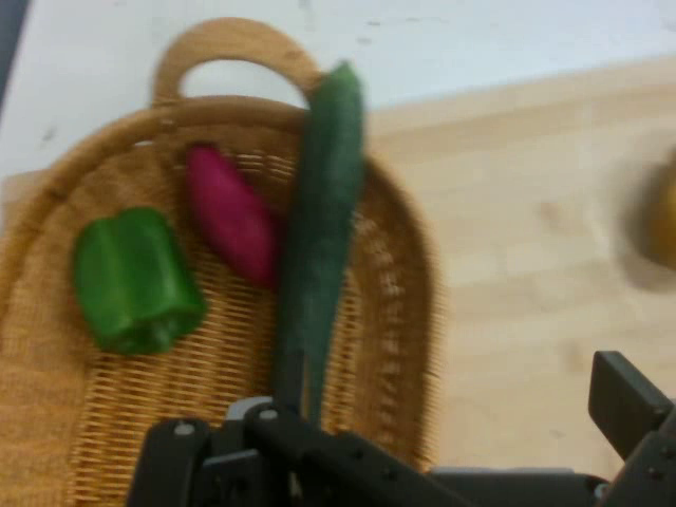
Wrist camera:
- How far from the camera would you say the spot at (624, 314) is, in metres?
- The camera is 0.431 metres from the spot at (624, 314).
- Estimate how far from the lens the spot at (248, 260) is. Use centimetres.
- Close to 39.0 centimetres.
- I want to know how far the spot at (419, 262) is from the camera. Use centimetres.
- Maybe 36.9 centimetres.
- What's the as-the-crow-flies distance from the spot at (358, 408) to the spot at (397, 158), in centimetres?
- Looks like 17.9 centimetres.
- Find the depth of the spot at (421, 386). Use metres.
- Around 0.353 metres.
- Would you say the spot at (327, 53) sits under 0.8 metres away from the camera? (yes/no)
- yes
